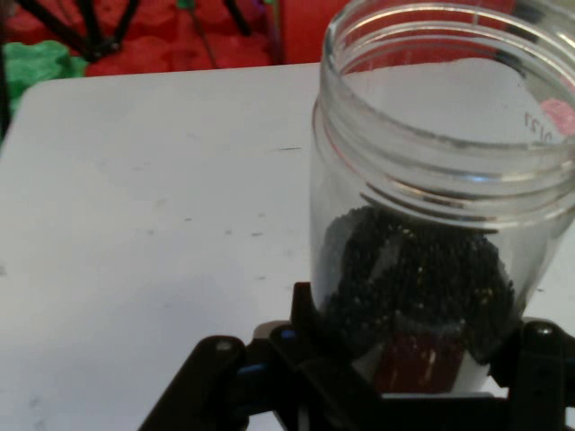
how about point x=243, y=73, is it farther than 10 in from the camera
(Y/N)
Y
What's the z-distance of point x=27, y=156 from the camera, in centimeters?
About 56.3 cm
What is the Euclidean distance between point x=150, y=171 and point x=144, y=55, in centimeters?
About 35.9 cm
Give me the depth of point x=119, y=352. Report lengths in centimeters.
About 40.1 cm
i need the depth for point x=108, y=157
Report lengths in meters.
About 0.561 m
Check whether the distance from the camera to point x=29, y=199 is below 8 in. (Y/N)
N
